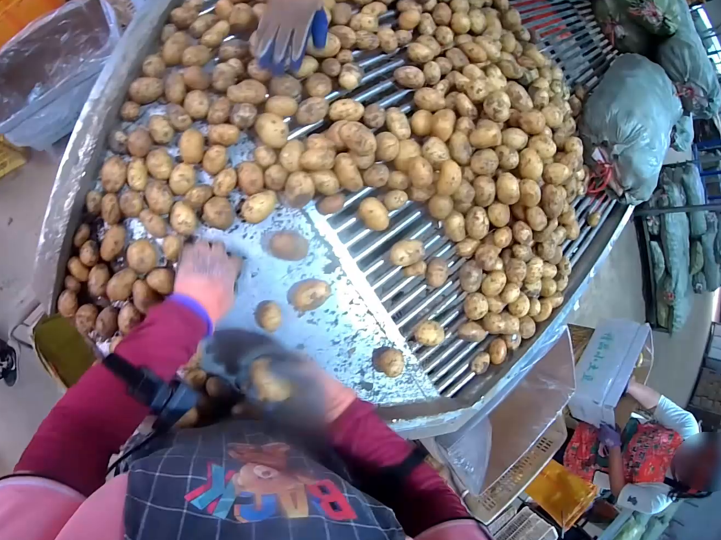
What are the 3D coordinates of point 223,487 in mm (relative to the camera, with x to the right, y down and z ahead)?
(-102, 181, 218)

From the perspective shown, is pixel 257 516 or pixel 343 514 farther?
pixel 343 514

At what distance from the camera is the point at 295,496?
0.229 metres

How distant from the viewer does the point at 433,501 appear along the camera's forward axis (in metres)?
0.330

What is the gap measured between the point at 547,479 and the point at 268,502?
6.541 feet

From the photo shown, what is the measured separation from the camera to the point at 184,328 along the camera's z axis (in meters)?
0.338

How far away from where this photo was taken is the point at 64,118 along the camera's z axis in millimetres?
538

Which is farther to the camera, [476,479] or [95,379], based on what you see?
[476,479]

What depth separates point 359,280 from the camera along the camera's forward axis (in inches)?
21.89

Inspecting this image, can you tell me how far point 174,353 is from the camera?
1.052 feet

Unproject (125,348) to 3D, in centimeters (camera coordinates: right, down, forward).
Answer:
(-25.0, 8.9, 29.4)

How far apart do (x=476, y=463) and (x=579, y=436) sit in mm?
977

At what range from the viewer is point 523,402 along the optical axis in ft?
2.971

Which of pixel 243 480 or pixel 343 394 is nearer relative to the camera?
pixel 243 480

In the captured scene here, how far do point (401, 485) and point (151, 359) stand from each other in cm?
32.7

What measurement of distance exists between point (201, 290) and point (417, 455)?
1.148ft

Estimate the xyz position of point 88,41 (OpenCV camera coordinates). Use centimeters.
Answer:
(-76.6, -69.8, 57.8)

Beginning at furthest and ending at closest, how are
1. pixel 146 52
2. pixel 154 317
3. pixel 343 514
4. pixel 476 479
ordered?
pixel 476 479 > pixel 146 52 > pixel 154 317 > pixel 343 514

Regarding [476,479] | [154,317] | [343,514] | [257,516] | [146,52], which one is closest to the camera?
[257,516]

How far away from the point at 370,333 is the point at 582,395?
1.131 metres

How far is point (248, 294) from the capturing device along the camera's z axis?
504 millimetres

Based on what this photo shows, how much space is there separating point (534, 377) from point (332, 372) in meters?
0.621

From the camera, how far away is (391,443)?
1.318ft
